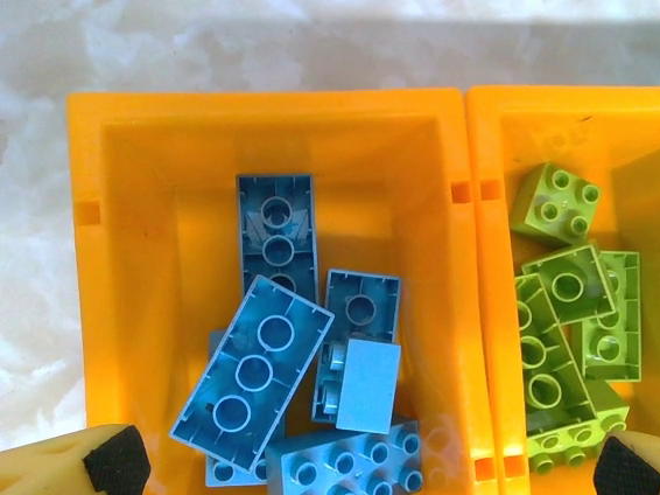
- Turn the picture a quarter turn counterclockwise: would the lime green rectangular plastic brick near [553, 210] be above or below the blue brick near [332, 475]?
- Above
- In the camera image, which way does the gripper travel when it goes straight from the blue brick near [332, 475] over to the lime green rectangular plastic brick near [553, 210]: left or right?
- Right
- If you covered the half of the photo that does show the part of the orange bin near [156, 160], which half would stay visible, right or left?
- Right
- If someone blew on the orange bin near [156, 160] from the side facing away from the middle of the photo, which way would it drift in the image, left or right?
- Right
